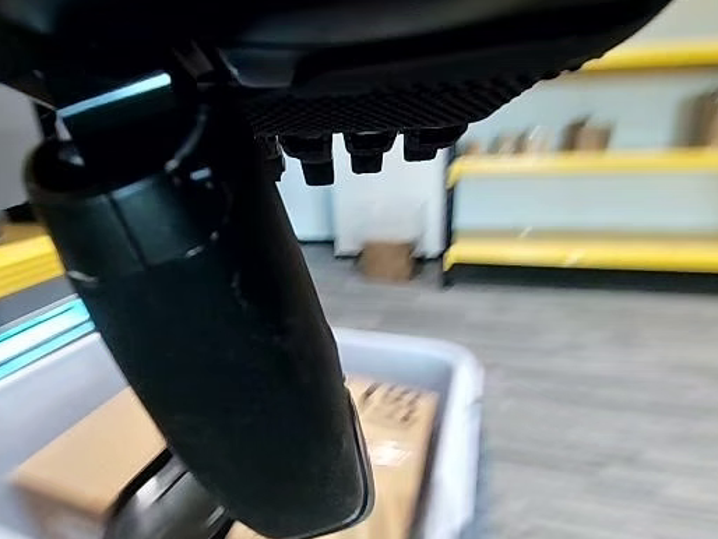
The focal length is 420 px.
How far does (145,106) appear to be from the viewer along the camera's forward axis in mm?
51

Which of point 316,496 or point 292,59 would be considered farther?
point 316,496

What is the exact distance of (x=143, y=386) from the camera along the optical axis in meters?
0.066

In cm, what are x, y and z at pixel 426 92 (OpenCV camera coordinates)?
(1.0, -2.6, 6.4)

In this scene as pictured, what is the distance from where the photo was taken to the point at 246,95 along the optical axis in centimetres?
6.0

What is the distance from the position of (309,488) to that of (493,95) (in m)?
0.077

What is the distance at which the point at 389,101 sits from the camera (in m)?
0.067

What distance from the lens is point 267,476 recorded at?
0.256ft

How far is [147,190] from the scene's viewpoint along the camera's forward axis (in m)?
0.053

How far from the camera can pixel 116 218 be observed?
0.053 metres

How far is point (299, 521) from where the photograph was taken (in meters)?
0.087

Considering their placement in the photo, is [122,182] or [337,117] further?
[337,117]

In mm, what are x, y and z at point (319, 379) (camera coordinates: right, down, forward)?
(-7, 20, 75)

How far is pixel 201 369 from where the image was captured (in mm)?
64

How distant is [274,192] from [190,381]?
0.034 metres

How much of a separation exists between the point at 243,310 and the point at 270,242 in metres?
0.011

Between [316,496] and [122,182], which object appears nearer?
[122,182]

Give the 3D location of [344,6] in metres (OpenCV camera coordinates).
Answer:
(-0.002, -0.029, 0.047)

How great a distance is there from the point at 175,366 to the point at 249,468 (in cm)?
2.7

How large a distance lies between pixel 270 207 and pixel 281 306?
0.053 ft

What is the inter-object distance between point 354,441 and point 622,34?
82mm
